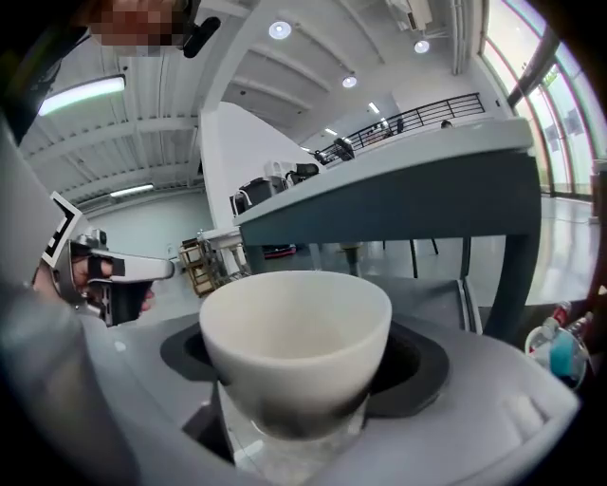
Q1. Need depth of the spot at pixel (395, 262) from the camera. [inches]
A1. approximately 34 in

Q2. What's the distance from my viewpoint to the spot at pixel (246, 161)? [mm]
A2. approximately 2788 mm

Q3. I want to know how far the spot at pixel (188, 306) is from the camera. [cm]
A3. approximately 151 cm

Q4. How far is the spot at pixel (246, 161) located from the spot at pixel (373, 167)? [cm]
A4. approximately 332 cm

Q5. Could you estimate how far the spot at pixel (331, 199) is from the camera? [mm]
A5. approximately 210 mm

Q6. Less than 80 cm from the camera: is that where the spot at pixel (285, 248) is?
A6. nope

